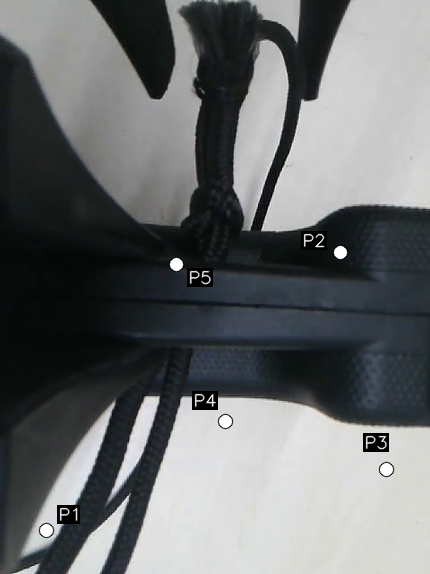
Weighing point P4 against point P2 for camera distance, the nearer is point P2.
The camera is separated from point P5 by 102 mm.
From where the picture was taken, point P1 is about 305 mm away.
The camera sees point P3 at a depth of 333 mm.
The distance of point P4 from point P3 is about 128 mm.
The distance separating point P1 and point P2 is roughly 302 mm.
